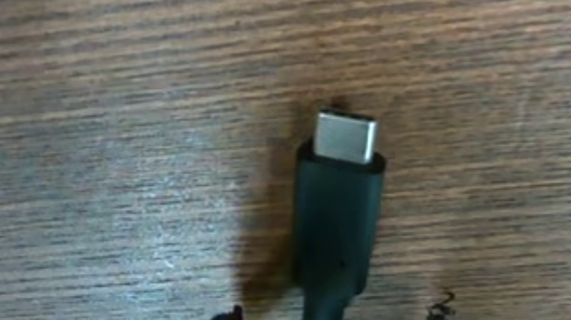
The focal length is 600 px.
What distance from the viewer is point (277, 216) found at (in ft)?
0.30

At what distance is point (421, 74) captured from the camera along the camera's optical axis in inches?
3.02

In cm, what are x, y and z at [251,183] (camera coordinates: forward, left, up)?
(8.9, 0.5, -0.3)

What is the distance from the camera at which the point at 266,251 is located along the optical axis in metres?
0.10

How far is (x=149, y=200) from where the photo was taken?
9.2 cm

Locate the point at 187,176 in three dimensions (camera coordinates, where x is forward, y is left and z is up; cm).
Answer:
(8.9, 1.4, -0.2)

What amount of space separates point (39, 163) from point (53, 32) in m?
0.02

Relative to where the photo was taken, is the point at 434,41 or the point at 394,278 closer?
the point at 434,41

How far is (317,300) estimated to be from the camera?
0.306ft

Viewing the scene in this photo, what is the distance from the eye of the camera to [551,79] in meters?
0.07

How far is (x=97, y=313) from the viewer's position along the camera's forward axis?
0.11 metres

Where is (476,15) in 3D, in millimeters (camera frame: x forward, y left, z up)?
(72, -24, 18)

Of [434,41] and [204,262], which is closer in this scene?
[434,41]

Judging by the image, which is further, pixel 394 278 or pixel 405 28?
pixel 394 278

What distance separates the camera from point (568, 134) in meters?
0.08

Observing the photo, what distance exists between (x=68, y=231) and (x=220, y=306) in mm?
27

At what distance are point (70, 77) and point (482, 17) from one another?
5.6 cm

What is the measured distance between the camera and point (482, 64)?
7.5 centimetres

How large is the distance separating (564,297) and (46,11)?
0.287ft

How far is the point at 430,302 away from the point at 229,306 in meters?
0.03

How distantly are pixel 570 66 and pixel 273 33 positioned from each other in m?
0.04
